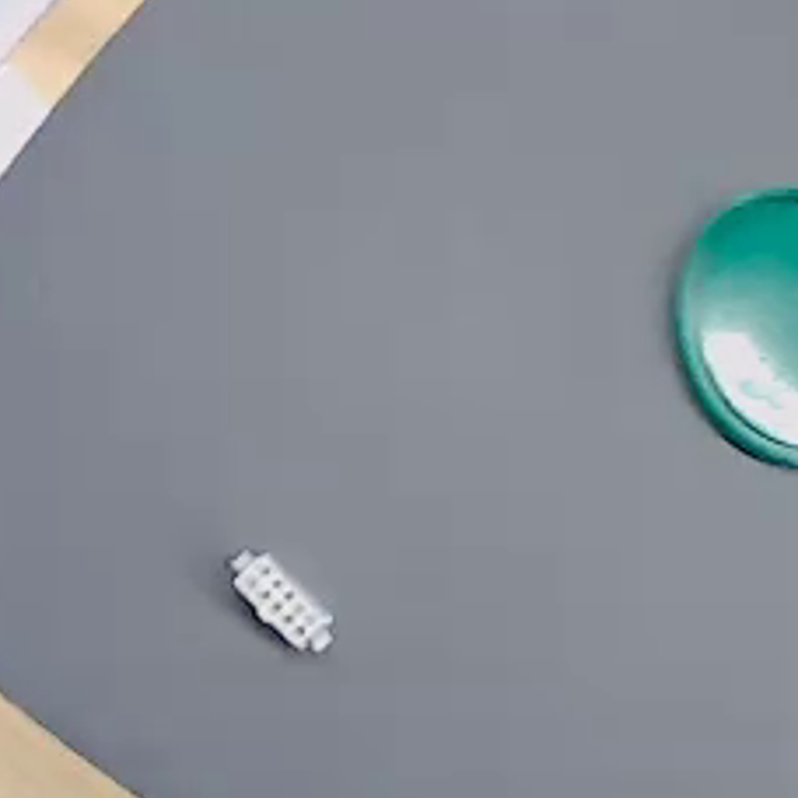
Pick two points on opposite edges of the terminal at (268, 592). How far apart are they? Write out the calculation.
Actual span ≈ 3.3 cm
Endpoints: (230, 556), (327, 647)
Span in the image = √((327 - 230)² + (647 - 556)²) = 133 px
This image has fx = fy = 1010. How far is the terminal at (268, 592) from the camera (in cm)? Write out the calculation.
Distance = focal length · actual span / span in the image = 1010 · 3.3 / 133 = 25.1 cm
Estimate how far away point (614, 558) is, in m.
0.260
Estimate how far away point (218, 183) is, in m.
0.287
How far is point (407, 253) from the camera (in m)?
0.282
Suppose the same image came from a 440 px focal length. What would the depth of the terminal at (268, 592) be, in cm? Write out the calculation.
Distance = focal length · actual span / span in the image = 440 · 3.3 / 133 = 10.9 cm
